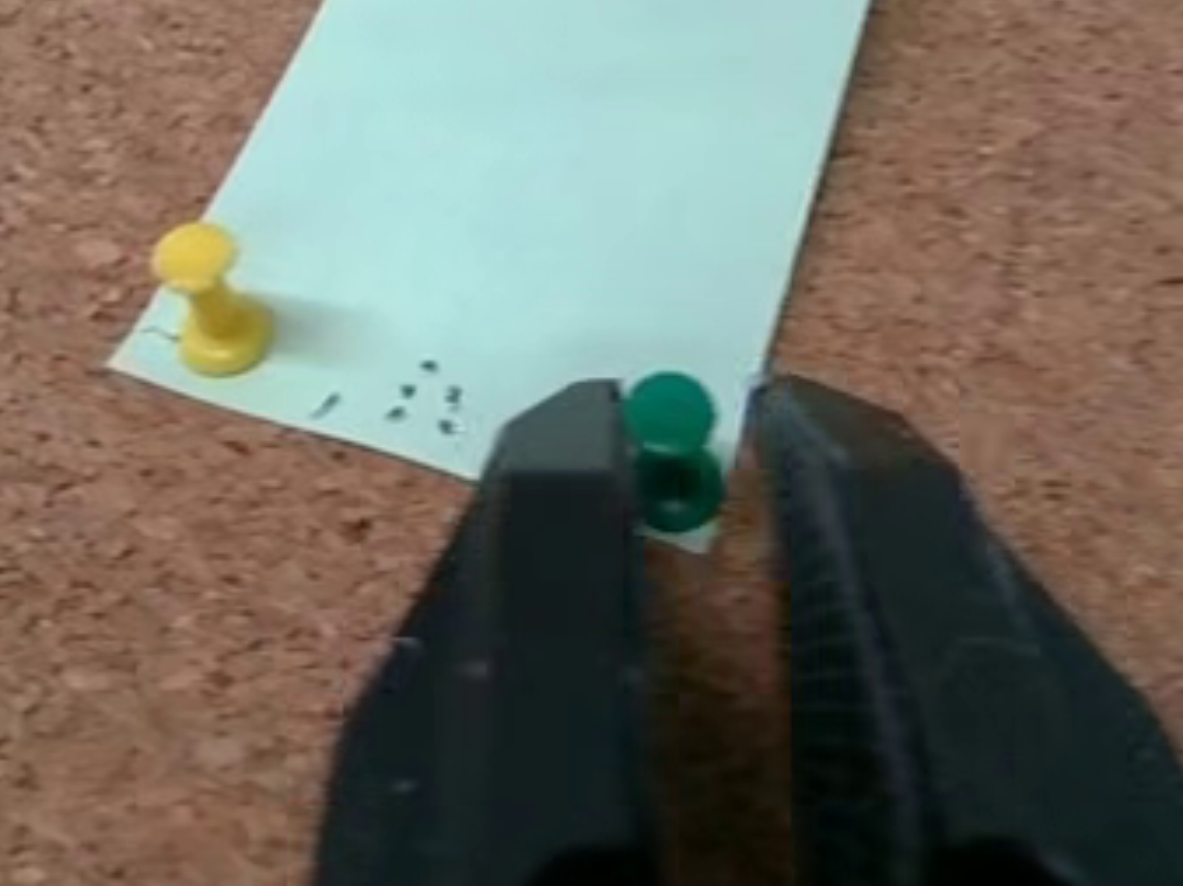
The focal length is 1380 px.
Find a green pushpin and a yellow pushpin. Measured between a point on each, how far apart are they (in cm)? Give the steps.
Green pushpin: at (673, 414), depth ≈ 10.0 cm
Yellow pushpin: at (229, 327), depth ≈ 11.0 cm
Gap across the image ≈ 3.5 cm
Depth gap = 11.0 - 10.0 = 1.0 cm
Distance = sqrt(gap across the image^2 + depth gap^2) = sqrt(3.5^2 + 1.0^2) = 3.6 cm
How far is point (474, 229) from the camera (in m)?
0.12
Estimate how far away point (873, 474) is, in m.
0.08
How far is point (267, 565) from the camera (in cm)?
10.1
